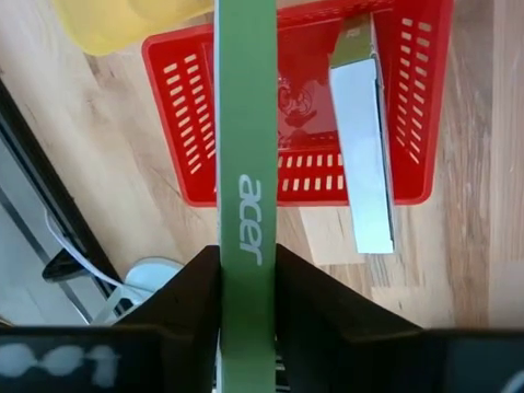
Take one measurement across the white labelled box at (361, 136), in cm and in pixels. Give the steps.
True size ≈ 1.7 cm
Endpoints: (339, 140), (386, 133)
Size in pixels = √((386 - 339)² + (140 - 133)²) = 48 px
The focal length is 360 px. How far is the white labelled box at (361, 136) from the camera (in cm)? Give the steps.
Depth = focal length × true size / size in pixels = 360 × 1.7 / 48 = 12.8 cm
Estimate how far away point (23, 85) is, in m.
0.31
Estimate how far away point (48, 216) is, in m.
0.37
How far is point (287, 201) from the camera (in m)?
0.23
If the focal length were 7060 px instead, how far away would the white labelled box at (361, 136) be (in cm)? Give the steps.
Depth = focal length × true size / size in pixels = 7060 × 1.7 / 48 = 250.0 cm
